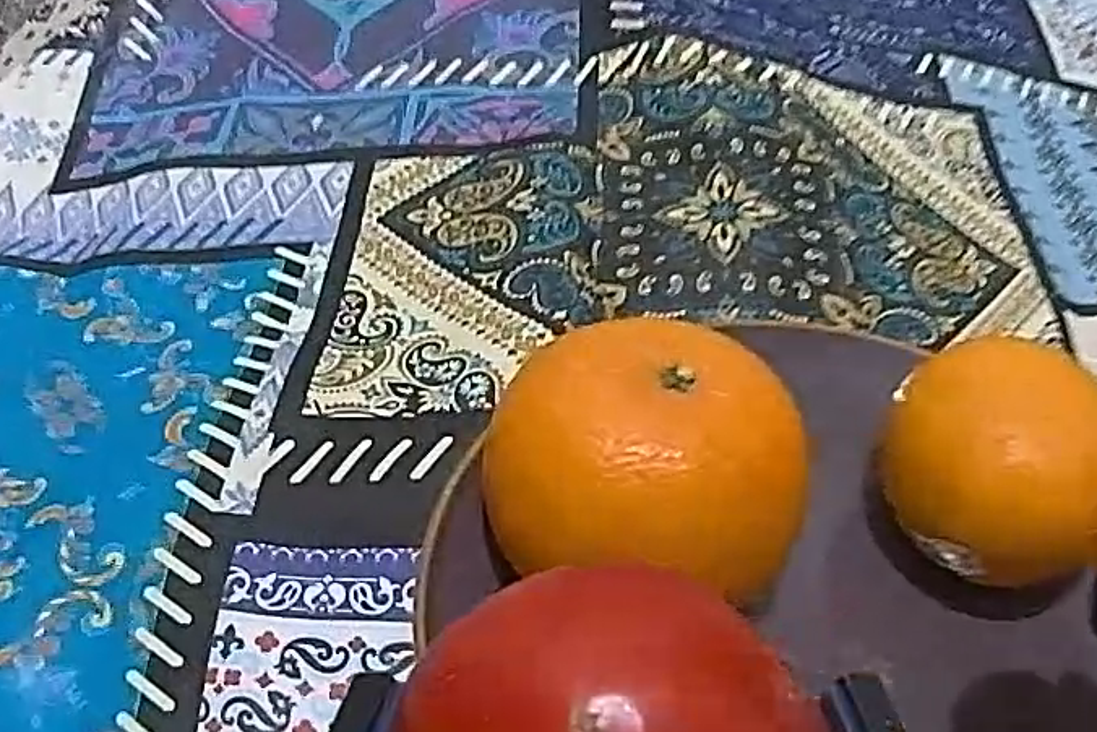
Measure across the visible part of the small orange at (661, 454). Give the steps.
Physical size ~ 6.4 cm
Edges: (487, 432), (807, 474)
Apparent size = sqrt((807 - 487)**2 + (474 - 432)**2) = 323 px
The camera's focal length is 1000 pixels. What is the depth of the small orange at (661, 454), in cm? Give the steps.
Depth = focal length * physical size / apparent size = 1000 * 6.4 / 323 = 19.8 cm
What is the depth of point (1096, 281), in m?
0.33
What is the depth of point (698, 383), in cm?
19.5
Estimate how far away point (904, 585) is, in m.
0.23
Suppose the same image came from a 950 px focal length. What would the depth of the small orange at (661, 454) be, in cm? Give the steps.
Depth = focal length * physical size / apparent size = 950 * 6.4 / 323 = 18.8 cm
